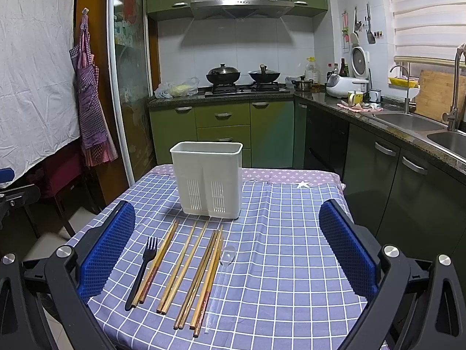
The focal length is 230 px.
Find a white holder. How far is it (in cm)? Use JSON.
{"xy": [208, 179], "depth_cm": 45.9}
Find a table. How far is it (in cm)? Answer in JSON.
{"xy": [285, 300], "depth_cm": 27.0}
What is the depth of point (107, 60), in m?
1.245
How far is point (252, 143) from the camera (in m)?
2.028
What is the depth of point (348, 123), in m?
1.074
